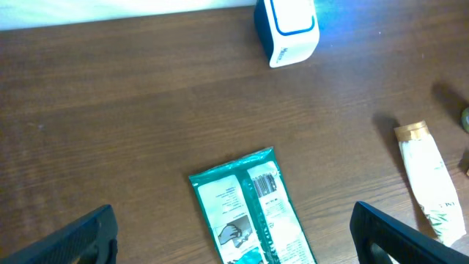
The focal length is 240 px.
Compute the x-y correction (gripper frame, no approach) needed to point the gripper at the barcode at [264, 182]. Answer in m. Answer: right: 0.046 m / down: 0.160 m
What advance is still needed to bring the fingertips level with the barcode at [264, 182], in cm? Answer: 22.6 cm
